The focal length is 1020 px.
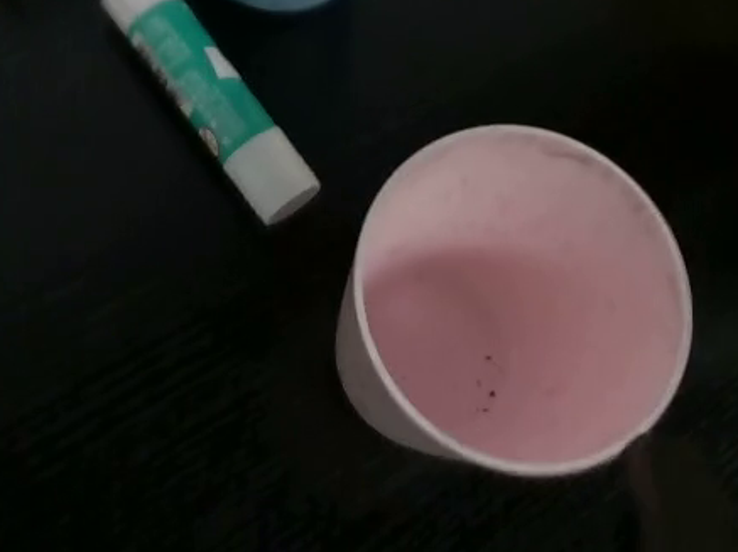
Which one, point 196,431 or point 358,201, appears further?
point 358,201

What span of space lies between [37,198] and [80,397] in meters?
0.060

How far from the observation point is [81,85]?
1.042 ft

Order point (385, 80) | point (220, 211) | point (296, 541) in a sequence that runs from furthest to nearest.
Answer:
point (385, 80)
point (220, 211)
point (296, 541)

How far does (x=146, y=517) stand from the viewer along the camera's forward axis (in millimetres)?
284

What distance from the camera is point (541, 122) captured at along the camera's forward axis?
34.3 centimetres

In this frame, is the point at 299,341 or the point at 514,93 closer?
the point at 299,341

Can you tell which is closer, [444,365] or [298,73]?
[444,365]

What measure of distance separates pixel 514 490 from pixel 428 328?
0.178 ft

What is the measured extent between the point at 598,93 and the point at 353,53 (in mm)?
86

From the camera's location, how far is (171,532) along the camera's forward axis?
284mm

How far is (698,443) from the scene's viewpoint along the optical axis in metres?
0.320

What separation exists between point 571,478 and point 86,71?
19.3 centimetres

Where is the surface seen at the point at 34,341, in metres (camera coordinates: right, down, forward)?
(-0.093, 0.018, 0.292)

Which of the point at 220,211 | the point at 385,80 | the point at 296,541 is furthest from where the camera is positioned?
the point at 385,80

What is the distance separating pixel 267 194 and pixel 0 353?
0.085 m

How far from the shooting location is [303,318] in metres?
0.308

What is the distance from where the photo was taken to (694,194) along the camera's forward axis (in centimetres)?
34.6

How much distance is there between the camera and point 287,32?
13.24 inches

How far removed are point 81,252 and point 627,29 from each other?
0.201 meters

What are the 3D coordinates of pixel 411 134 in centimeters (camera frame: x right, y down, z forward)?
(1.4, -4.6, 33.4)

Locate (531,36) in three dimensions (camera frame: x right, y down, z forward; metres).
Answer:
(0.056, -0.083, 0.353)

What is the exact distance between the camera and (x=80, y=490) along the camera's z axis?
11.16 inches
